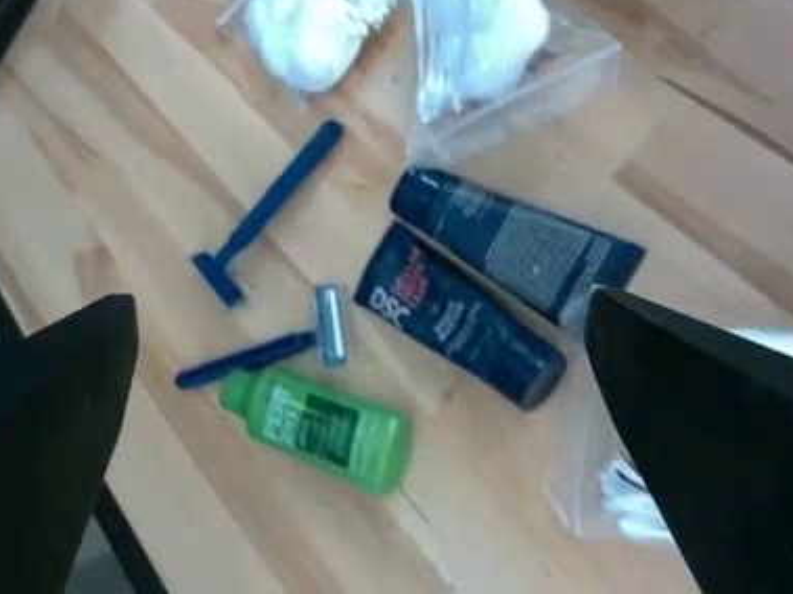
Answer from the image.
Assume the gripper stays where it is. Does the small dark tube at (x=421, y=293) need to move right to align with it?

No

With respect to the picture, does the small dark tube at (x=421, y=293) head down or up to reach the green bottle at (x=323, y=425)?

Down

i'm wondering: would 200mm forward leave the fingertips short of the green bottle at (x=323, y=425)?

No

